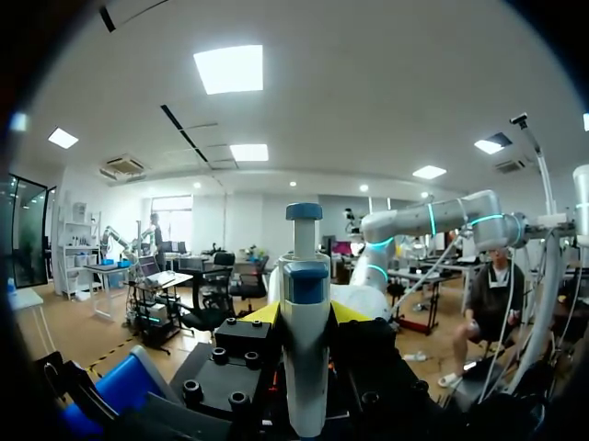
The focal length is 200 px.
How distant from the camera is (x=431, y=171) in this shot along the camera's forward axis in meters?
3.554

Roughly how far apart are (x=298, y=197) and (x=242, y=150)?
259.9 cm

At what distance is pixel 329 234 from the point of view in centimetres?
558.3

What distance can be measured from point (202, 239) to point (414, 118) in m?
5.265

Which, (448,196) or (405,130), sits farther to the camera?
(448,196)

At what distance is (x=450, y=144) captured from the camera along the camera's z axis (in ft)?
7.484

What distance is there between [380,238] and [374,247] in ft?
0.123

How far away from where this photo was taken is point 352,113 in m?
1.985

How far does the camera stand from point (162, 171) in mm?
3205

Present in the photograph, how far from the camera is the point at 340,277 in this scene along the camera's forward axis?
16.470 feet

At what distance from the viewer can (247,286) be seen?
258.0 centimetres

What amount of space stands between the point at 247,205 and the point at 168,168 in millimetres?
2316

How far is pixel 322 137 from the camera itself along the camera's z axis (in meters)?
2.621

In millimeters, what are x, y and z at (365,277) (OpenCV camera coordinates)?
(156, 119, 468)

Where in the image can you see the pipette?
(304,386)

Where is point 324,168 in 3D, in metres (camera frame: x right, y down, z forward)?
(0.422, -1.273, 3.888)

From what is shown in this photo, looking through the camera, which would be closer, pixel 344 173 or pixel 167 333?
pixel 167 333
